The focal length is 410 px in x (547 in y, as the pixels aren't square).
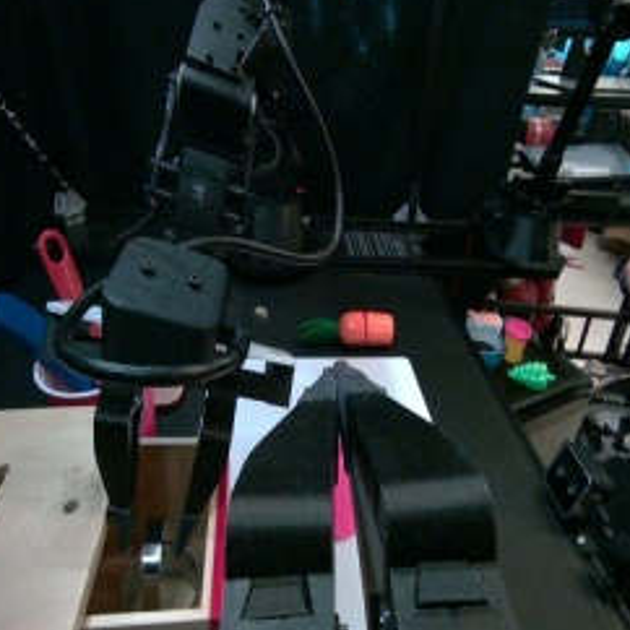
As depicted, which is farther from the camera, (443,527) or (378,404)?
(378,404)

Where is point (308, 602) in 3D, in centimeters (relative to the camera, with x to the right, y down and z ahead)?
(-0.1, 3.7, 6.9)

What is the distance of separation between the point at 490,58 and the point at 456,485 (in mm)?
697

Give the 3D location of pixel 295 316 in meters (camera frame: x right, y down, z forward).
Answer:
(-0.026, 0.002, 0.548)

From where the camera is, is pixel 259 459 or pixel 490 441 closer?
pixel 259 459

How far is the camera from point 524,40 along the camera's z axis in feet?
2.02

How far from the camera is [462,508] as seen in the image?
7.1 cm

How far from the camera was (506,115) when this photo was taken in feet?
2.15

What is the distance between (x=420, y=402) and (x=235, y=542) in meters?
0.40

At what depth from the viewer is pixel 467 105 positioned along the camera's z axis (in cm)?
66.3

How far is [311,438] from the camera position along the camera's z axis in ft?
0.31

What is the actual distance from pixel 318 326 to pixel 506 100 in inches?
17.09

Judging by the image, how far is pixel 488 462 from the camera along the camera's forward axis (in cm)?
39.0

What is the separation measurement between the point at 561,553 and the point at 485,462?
84 mm

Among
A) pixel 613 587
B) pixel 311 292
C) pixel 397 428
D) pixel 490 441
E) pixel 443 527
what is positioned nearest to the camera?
pixel 443 527

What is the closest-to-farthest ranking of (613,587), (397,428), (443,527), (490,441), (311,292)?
(443,527) < (397,428) < (613,587) < (490,441) < (311,292)

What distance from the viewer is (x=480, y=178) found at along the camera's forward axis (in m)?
0.69

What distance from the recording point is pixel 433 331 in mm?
541

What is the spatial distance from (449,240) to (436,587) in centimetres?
68.9

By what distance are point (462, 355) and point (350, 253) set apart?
225mm

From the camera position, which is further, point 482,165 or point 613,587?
point 482,165

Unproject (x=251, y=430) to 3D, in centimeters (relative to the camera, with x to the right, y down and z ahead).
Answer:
(-6.3, 8.6, 40.1)

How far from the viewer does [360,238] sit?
27.43 inches
